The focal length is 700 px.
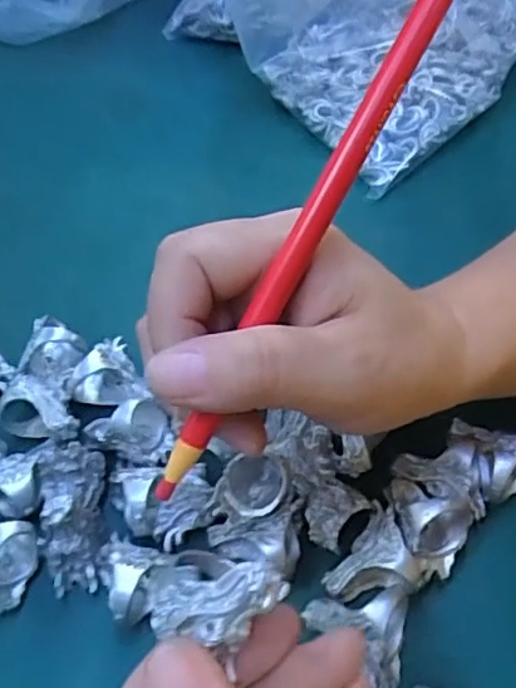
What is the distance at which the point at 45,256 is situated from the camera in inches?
14.88

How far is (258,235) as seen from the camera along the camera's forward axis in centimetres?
19.7

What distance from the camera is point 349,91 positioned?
0.398 m

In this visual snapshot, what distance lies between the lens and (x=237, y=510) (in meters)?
0.270

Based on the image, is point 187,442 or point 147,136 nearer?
point 187,442

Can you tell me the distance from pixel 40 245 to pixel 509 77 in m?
0.293

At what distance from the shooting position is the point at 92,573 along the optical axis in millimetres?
283

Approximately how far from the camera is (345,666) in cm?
18.8

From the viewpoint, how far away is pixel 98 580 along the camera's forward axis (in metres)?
0.283

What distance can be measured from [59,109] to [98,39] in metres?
0.067

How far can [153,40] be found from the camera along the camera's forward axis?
0.475 m

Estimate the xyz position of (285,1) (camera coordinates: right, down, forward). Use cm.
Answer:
(1.8, -22.0, 43.6)

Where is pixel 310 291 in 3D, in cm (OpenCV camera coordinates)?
(1.5, -1.5, 19.9)

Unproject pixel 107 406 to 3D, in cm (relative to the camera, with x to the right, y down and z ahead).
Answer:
(-6.8, 2.7, 32.5)

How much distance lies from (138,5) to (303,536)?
0.391 meters

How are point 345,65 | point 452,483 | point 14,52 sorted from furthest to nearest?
point 14,52
point 345,65
point 452,483

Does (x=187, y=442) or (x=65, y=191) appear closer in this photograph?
(x=187, y=442)

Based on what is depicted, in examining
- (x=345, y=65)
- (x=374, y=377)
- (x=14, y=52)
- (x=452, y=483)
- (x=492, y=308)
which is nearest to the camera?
(x=374, y=377)

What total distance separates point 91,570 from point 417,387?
154 mm

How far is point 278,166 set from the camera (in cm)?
41.3

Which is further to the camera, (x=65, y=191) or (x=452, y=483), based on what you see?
(x=65, y=191)

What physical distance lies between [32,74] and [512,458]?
38.3cm

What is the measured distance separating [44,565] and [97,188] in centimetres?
21.5
